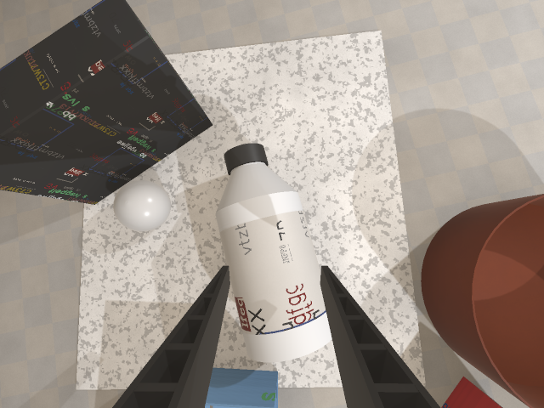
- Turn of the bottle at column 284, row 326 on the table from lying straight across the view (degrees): 75
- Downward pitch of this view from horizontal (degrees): 81
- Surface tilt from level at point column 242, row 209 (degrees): 12
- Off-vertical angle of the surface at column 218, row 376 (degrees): 0
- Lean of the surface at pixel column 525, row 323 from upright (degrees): 90
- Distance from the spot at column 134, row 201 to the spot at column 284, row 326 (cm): 13.0
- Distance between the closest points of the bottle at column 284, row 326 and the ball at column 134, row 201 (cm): 4.3
